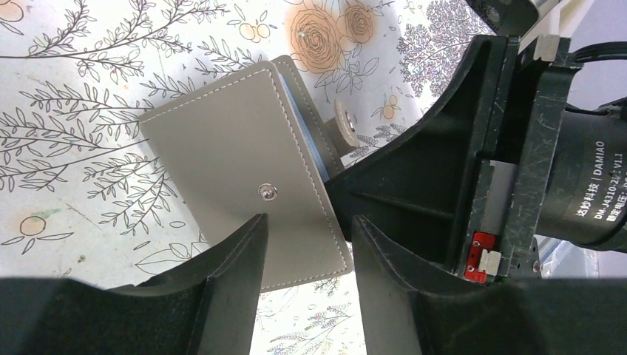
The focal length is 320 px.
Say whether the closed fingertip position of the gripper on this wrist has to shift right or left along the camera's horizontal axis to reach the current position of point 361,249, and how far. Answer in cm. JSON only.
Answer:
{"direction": "right", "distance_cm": 2.0}

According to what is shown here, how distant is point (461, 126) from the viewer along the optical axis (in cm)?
13.1

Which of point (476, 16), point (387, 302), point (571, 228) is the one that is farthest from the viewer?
point (476, 16)

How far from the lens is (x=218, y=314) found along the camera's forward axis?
0.074m

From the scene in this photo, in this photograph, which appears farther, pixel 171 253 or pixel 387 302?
pixel 171 253

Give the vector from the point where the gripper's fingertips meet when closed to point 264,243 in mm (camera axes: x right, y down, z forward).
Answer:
(-20, 9, -10)

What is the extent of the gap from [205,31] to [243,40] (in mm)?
21

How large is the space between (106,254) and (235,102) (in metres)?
0.094

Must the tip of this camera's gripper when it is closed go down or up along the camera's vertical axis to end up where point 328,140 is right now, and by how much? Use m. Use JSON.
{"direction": "up", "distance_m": 0.039}

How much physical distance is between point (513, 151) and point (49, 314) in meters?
0.141

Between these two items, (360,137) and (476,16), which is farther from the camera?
(476,16)

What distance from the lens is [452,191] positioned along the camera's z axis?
0.446ft

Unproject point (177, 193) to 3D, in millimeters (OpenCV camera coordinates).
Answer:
(-71, 7, 164)

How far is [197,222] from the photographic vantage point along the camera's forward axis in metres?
0.157

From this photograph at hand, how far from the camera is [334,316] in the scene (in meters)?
0.223

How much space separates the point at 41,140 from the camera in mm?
133

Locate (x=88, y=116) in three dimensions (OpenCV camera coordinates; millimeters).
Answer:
(-102, -29, 142)

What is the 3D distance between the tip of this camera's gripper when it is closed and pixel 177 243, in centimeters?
7.2

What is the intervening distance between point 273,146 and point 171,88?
0.066 meters

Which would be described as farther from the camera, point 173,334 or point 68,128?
point 68,128

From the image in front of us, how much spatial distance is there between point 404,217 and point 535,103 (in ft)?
0.217

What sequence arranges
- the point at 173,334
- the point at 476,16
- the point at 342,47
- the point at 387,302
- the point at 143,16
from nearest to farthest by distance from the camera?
the point at 173,334 → the point at 387,302 → the point at 143,16 → the point at 342,47 → the point at 476,16

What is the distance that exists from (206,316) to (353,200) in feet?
0.314

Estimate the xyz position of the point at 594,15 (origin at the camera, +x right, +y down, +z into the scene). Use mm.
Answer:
(351, -207, 396)

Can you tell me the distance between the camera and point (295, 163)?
0.142 m

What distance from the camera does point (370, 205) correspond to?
0.148 meters

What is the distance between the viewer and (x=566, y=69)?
109 millimetres
